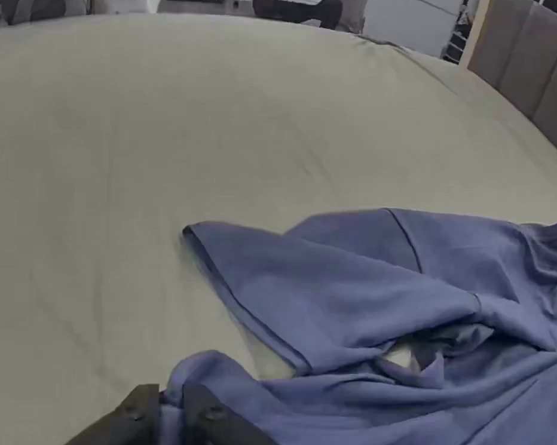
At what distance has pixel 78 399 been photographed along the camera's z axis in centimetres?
15.1

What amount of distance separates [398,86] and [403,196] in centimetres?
38.4

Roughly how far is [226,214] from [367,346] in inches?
5.88

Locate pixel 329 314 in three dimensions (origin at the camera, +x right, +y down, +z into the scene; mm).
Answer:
(35, 59, 220)

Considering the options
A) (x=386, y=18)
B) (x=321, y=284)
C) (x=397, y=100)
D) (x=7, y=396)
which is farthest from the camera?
(x=386, y=18)

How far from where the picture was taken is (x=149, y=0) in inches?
107.02

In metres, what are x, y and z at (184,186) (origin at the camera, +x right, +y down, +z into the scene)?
(-0.081, -0.033, 0.290)

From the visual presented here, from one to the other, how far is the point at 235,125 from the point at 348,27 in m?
3.181

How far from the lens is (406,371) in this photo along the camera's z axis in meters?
0.208

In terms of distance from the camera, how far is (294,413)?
6.37 inches

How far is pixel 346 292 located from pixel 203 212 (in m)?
0.130

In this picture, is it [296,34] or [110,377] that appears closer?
[110,377]

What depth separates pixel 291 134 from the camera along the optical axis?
0.395m

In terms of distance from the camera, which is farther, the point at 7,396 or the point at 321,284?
the point at 321,284

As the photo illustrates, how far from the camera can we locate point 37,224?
22.0 centimetres

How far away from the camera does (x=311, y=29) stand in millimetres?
814

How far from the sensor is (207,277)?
23.0 cm

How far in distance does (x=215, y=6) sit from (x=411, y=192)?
3.209m

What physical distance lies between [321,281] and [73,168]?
24.0cm

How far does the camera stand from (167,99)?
1.289 ft

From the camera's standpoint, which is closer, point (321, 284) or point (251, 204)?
point (321, 284)

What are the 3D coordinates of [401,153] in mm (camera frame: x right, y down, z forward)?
(166, -89, 438)

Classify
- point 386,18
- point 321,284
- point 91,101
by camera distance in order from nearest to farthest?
1. point 321,284
2. point 91,101
3. point 386,18
